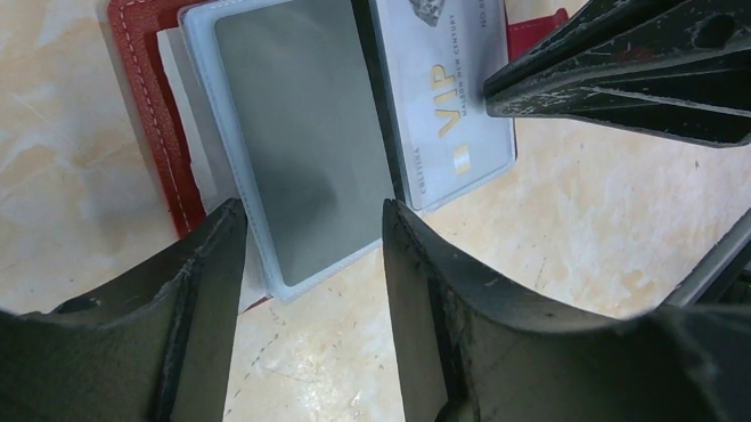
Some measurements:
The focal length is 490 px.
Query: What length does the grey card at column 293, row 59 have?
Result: 85 mm
